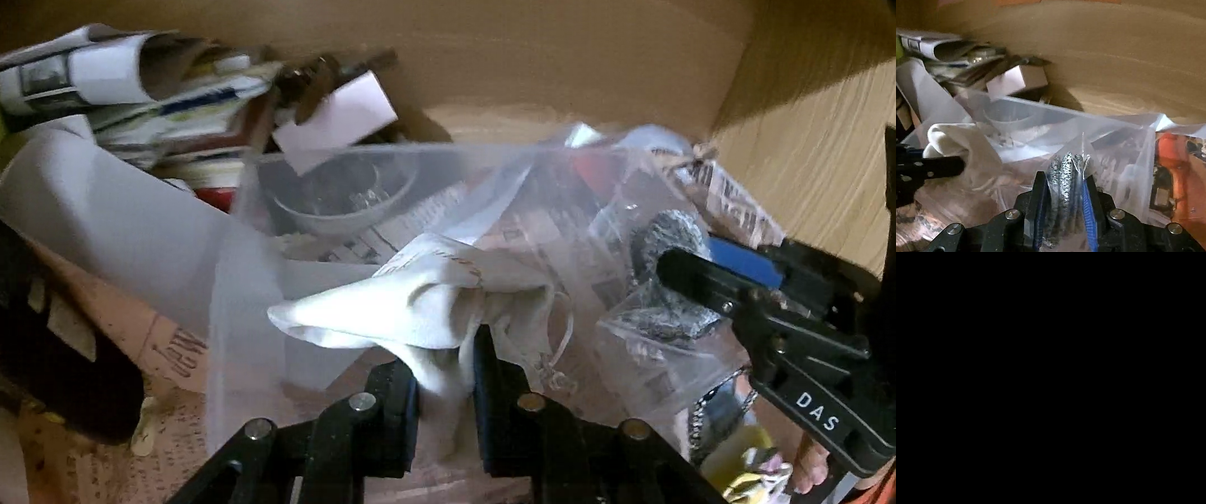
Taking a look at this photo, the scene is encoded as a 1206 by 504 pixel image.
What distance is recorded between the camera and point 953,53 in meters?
0.27

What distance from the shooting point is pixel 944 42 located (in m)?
0.24

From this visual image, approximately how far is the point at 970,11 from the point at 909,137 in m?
0.27

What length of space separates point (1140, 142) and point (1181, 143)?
14.1 cm

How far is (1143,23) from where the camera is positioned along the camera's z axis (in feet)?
0.67

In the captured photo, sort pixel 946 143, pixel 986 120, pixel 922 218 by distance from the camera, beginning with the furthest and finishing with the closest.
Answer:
pixel 986 120 > pixel 922 218 > pixel 946 143

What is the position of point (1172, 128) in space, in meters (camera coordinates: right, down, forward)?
(0.192, 0.002, 0.260)

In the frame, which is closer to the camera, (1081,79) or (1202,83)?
(1202,83)

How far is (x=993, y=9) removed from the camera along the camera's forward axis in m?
0.29

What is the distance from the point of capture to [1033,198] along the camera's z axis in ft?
0.28

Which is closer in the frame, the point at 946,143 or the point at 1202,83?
the point at 946,143

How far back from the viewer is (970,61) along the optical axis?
254 mm

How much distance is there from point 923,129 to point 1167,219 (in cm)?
31.1

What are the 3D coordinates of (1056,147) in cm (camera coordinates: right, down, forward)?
(0.8, 2.9, 26.1)

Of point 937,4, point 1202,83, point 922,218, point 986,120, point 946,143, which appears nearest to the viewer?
point 946,143

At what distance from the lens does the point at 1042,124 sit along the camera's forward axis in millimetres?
259

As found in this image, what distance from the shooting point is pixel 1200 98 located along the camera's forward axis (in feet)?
0.71

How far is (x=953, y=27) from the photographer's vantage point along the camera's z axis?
1.135ft

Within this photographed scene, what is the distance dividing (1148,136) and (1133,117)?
0.431 ft

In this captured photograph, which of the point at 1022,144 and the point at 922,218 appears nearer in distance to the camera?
the point at 922,218

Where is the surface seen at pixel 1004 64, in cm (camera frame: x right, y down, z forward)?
(-6.9, -9.0, 26.8)

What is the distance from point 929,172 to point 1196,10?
33.8 centimetres
